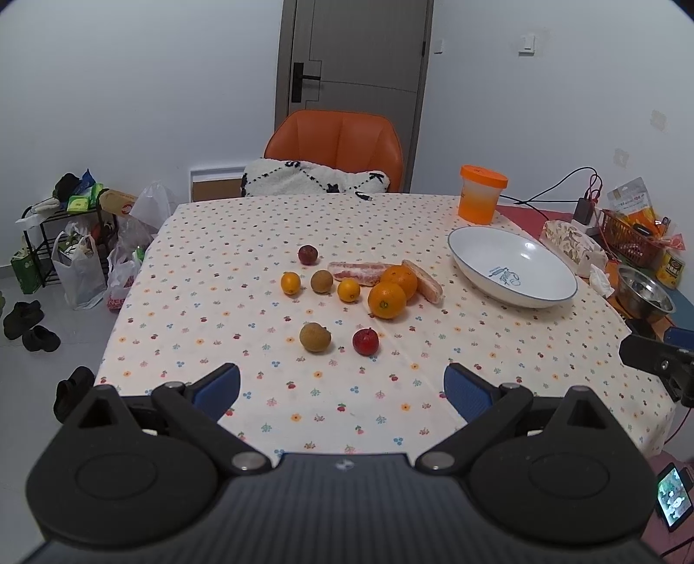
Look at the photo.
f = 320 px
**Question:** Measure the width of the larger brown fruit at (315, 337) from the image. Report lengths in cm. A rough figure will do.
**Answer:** 3 centimetres

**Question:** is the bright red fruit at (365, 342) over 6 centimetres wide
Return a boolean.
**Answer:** false

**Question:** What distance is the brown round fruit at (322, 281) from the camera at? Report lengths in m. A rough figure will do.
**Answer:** 0.36 metres

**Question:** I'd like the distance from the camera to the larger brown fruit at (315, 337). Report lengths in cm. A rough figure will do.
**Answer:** 28 centimetres

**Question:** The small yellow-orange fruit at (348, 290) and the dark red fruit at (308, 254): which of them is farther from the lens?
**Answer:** the dark red fruit

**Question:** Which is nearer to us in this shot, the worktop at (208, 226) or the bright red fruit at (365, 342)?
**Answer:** the bright red fruit

